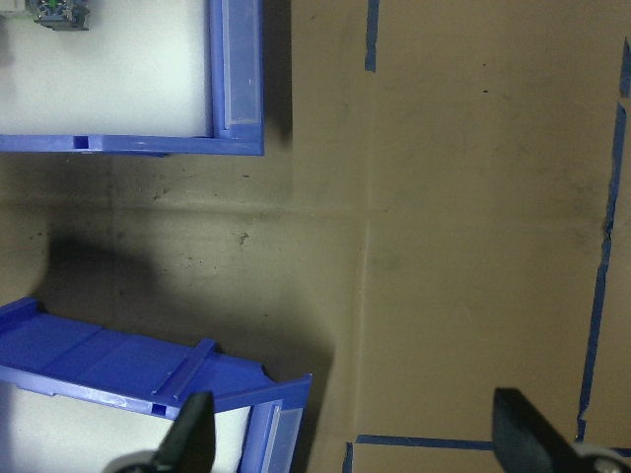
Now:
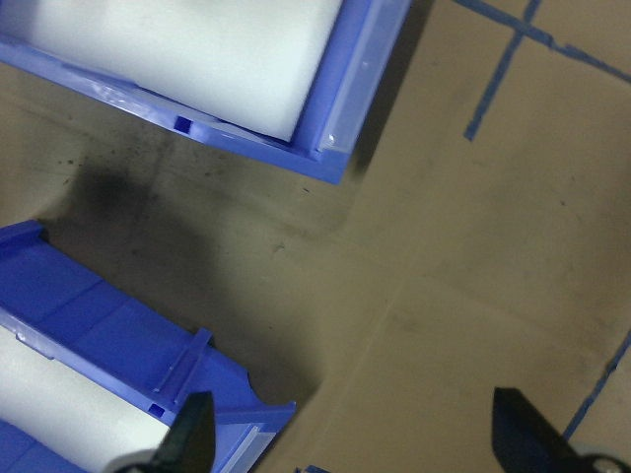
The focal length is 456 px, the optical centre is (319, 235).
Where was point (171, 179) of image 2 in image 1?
[127, 214]
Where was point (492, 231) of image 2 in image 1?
[430, 143]
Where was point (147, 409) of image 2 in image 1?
[150, 411]
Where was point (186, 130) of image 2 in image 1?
[87, 145]
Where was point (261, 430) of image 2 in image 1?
[283, 407]
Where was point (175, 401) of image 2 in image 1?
[174, 396]
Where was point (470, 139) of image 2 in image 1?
[373, 69]
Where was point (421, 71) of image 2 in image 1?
[302, 29]
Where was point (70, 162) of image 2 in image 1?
[39, 234]
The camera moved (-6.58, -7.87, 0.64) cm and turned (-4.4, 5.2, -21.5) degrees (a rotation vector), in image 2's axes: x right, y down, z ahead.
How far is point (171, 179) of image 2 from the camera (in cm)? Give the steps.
Match in image 1: (127, 214)
Lens distortion: small
Without the rotation = (127, 214) rotated by (4.4, -5.2, 21.5) degrees = (104, 97)
Shift in y = 97 - 179 = -82 px
Pixels from centre = 97 - 235 = -138 px
Depth = (focal length · move down - pixels from centre · move ahead) / shift = (456 · (-7.87) - (-138) · 0.64) / (-82) = (-3588.72 - (-88.32)) / (-82) = -3500.4 / (-82) = 42.7 cm
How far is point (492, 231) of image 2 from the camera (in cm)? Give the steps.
Match in image 1: (430, 143)
Lens distortion: small
Without the rotation = (430, 143) rotated by (4.4, -5.2, 21.5) degrees = (421, 149)
Shift in y = 149 - 231 = -82 px
Pixels from centre = 149 - 235 = -86 px
Depth = (focal length · move down - pixels from centre · move ahead) / shift = (456 · (-7.87) - (-86) · 0.64) / (-82) = (-3588.72 - (-55.04)) / (-82) = -3533.68 / (-82) = 43.1 cm
